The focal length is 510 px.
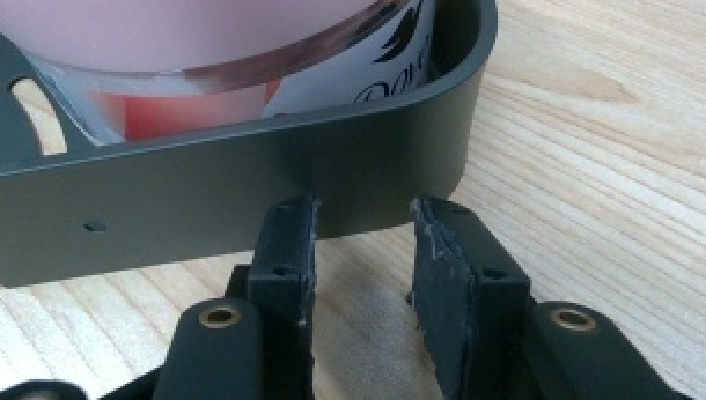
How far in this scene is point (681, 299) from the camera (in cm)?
10.9

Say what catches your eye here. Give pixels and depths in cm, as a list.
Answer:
- pink-lidded jar (209, 19): 7.0 cm

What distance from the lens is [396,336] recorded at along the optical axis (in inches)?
4.19

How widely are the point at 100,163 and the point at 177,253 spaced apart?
1.36 inches

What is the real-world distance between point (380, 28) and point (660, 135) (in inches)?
3.39

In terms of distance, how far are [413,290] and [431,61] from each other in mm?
56

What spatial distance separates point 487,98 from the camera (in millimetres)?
143

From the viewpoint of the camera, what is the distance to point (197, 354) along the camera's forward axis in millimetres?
59

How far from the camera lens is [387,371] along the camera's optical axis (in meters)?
0.103

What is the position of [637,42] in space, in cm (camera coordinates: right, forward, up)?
(8.1, 15.1, 4.5)

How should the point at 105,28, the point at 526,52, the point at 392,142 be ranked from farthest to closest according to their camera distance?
the point at 526,52 → the point at 392,142 → the point at 105,28

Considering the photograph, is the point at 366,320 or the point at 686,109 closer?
the point at 366,320

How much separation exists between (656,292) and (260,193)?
8.6 cm

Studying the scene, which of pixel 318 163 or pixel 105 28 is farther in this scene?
pixel 318 163

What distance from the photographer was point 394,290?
0.112 metres

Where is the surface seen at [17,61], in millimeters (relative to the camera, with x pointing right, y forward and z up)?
(-113, 162, 47)

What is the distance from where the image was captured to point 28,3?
0.068 meters

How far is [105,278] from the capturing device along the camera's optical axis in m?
0.117
